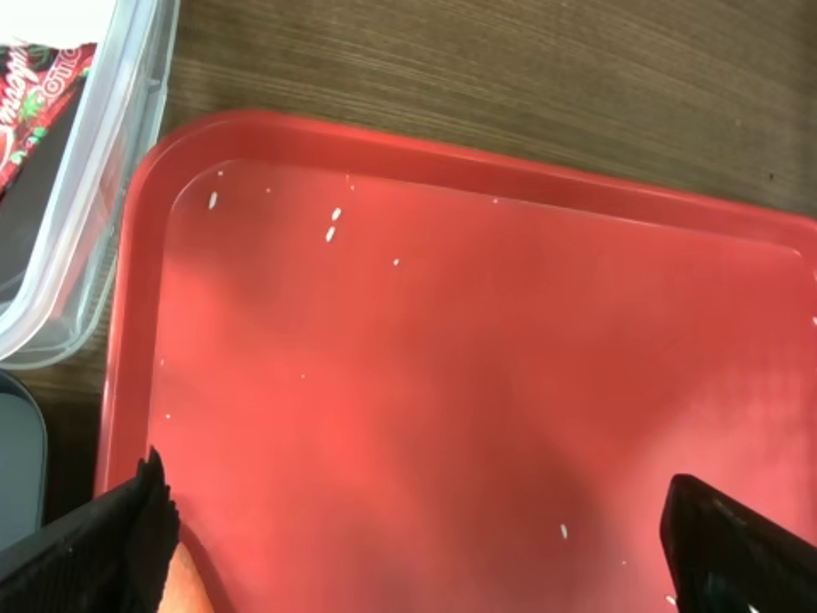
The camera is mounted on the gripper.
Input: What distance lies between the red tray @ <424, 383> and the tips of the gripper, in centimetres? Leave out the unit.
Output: 14.7
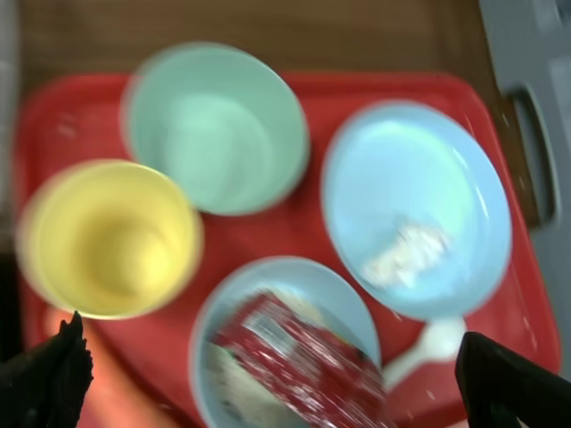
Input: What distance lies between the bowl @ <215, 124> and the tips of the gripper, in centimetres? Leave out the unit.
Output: 23.6
